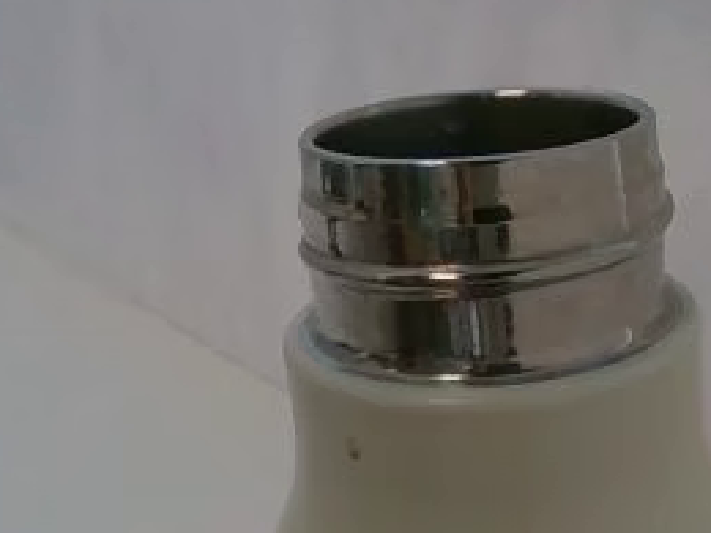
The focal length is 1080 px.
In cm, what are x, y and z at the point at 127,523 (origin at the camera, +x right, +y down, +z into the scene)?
(-10.1, 11.4, 48.1)

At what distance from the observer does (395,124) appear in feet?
0.470

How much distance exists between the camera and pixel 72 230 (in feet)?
2.316

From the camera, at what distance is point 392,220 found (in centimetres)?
11.4

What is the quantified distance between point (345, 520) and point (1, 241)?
0.675 m

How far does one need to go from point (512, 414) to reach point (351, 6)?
1.498ft

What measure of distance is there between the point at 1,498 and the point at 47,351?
14.9 centimetres

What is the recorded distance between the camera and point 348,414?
0.117m

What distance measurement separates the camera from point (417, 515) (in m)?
0.115

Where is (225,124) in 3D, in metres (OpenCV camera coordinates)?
(-0.068, -0.075, 0.608)

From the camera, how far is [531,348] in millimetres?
112

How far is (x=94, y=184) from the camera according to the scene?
683 mm

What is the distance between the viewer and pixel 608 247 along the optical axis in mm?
114

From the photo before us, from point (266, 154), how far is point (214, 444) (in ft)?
0.512

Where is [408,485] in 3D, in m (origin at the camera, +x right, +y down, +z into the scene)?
(0.006, 0.024, 0.115)

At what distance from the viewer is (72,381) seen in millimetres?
595
